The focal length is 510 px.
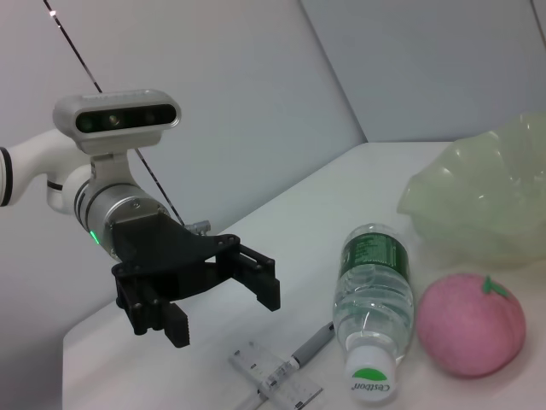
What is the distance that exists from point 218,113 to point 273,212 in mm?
189

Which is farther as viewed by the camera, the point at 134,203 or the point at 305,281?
the point at 305,281

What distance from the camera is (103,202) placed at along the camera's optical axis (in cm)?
39.5

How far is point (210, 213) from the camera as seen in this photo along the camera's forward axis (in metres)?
0.881

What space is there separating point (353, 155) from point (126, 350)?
488mm

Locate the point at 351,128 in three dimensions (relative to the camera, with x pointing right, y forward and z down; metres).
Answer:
(0.132, 0.929, -0.140)

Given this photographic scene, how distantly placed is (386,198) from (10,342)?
0.586m

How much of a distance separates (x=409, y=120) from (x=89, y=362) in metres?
0.561

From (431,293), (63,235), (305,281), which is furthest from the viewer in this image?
(63,235)

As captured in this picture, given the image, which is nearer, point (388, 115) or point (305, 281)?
point (305, 281)

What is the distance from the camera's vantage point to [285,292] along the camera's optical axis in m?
0.558

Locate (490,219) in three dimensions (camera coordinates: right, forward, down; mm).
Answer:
(195, 479, 12)

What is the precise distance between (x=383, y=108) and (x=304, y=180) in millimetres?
180

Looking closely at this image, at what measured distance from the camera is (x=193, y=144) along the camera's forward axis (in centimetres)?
85.0

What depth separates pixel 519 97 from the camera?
60.3cm

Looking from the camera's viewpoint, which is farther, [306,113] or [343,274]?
[306,113]

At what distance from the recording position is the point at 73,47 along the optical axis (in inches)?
30.17

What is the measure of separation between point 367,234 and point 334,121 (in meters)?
0.505

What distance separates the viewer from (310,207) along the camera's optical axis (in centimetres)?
76.1

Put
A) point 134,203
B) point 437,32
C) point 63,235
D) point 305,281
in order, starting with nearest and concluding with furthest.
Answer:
point 134,203 < point 305,281 < point 437,32 < point 63,235

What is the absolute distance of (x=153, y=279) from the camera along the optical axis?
311 millimetres

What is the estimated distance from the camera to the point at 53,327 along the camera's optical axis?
79.4 cm

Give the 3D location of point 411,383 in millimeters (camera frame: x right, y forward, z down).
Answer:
(90, 351, 120)
